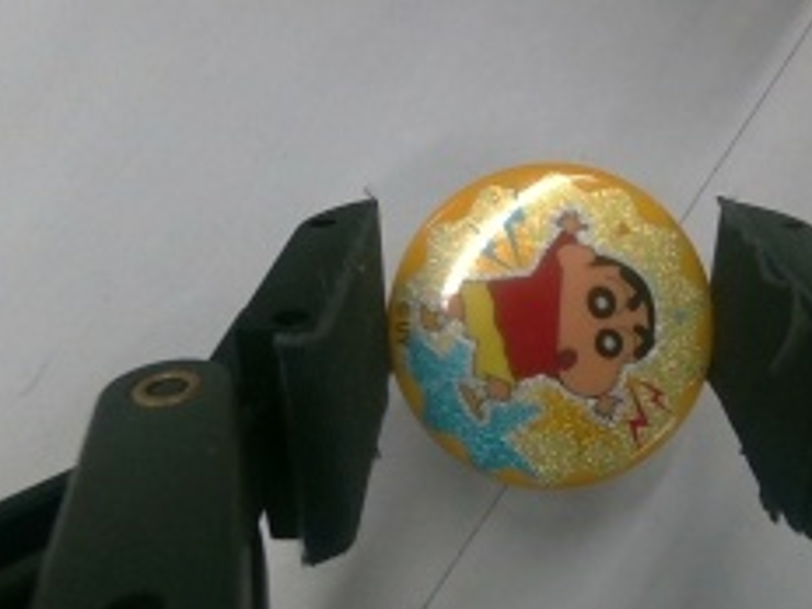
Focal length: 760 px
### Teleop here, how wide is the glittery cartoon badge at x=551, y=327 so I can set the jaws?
around 4.0 centimeters

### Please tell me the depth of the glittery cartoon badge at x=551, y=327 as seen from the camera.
around 9.2 centimeters

